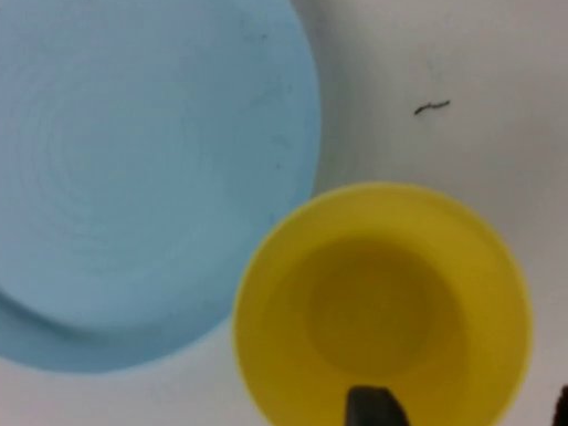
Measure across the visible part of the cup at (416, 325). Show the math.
Actual size ≈ 8.3 cm
Edges: (232, 325), (532, 325)
Size in pixels = 532 - 232 = 300 px
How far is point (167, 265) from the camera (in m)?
0.28
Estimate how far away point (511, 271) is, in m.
0.19
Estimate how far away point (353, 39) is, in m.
0.27
